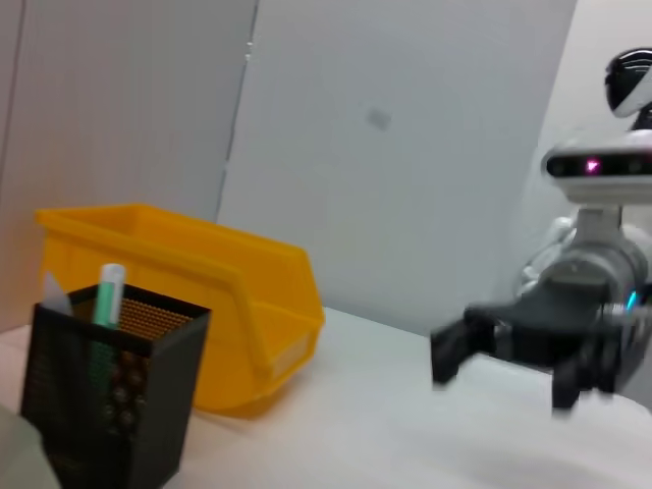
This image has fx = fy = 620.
How far away does the pen holder located at (x=107, y=392) sit from the point where this was shot? A rough figure will do.

Approximately 33 centimetres.

the spot at pixel (x=157, y=249) vs the spot at pixel (x=37, y=439), which is further away

The spot at pixel (x=157, y=249).

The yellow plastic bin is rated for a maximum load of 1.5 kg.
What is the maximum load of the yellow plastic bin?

1.5 kg

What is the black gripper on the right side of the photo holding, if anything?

Nothing, it looks empty.

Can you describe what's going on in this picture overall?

A yellow plastic bin and a black mesh holder with a green and white pen-like item in it stand on a white table. On the right is part of a robot with a dark gripper, looking slightly blurry. Plain pale grey panels fill the background.

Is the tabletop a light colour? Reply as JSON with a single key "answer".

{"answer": "yes"}

